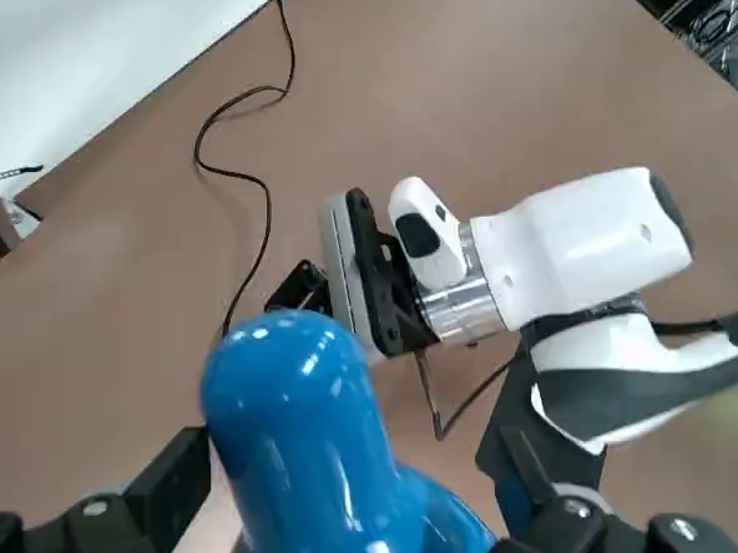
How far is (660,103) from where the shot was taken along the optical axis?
96.2 cm

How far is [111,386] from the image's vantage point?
0.419 m

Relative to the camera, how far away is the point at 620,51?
0.979 meters

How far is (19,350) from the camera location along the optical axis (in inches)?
15.91

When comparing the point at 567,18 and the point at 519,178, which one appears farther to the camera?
the point at 567,18

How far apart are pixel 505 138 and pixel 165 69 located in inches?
18.85

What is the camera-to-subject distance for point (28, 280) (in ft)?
1.398

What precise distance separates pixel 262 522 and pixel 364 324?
0.512 ft

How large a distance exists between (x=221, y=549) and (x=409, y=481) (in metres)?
0.333

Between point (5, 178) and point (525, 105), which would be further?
point (525, 105)

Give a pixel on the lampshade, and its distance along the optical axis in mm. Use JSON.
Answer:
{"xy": [298, 421], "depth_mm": 123}

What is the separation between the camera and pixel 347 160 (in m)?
0.608

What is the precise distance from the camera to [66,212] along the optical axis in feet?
1.508

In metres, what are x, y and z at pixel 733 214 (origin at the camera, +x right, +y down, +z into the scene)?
(0.704, -0.119, 0.907)

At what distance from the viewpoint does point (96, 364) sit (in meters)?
0.421

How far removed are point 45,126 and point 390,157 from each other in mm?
380

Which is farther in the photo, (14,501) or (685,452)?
(685,452)

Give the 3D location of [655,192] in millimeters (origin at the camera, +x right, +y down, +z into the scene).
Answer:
(174, -51, 288)
